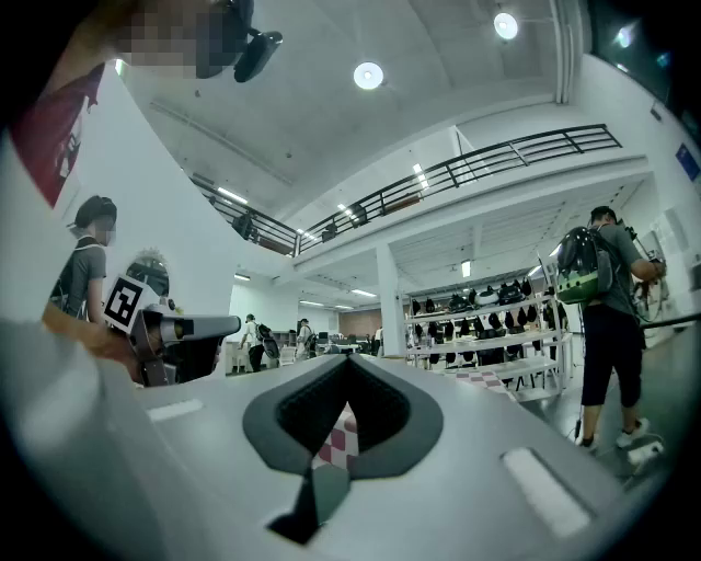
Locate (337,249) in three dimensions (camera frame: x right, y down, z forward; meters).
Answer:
(-0.272, -0.538, 3.203)

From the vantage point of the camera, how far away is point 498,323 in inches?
72.79

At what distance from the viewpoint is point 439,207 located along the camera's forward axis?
6.943ft

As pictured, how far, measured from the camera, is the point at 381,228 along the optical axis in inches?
102.22

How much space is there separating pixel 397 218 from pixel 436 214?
59.4 centimetres

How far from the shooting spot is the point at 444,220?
2061mm

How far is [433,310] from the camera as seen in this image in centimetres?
250.0

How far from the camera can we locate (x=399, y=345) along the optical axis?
6.502ft

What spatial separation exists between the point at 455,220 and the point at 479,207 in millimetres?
386

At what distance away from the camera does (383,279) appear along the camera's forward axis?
2378mm

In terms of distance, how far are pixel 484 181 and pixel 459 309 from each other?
5.897 ft

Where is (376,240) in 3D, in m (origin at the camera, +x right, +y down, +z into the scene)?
(0.409, -0.600, 2.680)

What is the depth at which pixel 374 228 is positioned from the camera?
2662 mm

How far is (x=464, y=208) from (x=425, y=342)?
1928 millimetres
